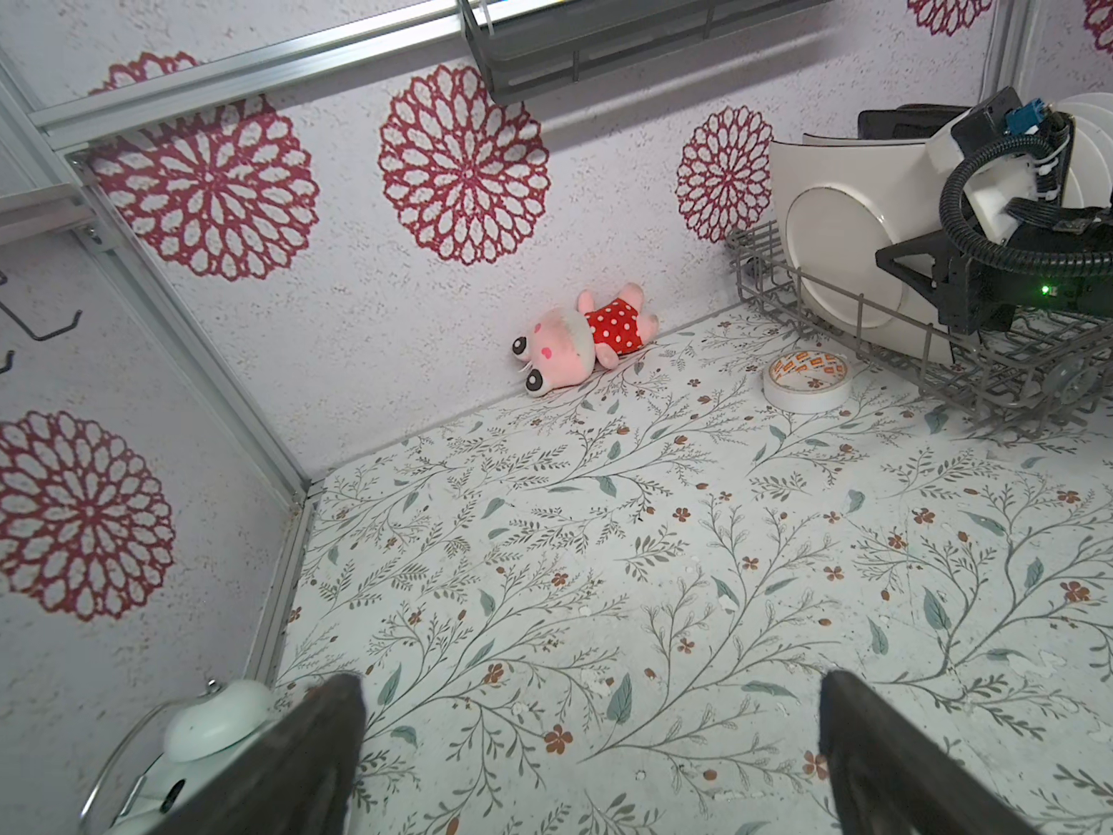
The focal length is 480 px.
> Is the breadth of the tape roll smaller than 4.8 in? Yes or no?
Yes
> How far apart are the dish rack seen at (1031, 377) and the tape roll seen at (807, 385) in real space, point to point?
Roughly 8.2 in
